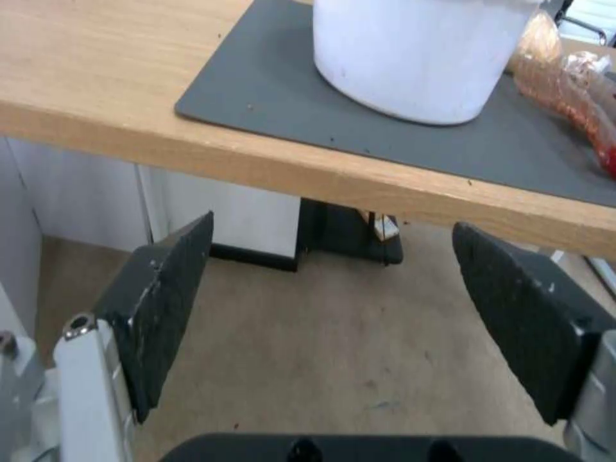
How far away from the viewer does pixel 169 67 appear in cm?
28.3

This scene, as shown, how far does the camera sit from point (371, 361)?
1015 millimetres

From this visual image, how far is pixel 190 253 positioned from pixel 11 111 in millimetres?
210

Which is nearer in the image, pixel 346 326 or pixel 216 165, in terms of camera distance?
pixel 216 165

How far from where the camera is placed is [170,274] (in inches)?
3.67

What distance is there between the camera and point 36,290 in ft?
3.197

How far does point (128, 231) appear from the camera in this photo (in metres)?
1.084

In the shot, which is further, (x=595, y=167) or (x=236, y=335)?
(x=236, y=335)

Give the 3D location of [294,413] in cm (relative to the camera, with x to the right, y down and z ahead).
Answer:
(-4.0, 38.6, 89.1)

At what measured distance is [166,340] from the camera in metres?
0.091

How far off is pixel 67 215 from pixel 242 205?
23.61 inches

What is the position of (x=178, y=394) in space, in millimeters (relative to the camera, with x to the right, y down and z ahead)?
(-370, 344, 885)

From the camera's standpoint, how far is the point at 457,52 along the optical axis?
0.244 meters

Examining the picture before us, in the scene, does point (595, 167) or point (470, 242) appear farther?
point (595, 167)

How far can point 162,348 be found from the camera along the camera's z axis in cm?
8.9

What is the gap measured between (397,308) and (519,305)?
112.7cm

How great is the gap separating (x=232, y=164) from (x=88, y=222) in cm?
110.3
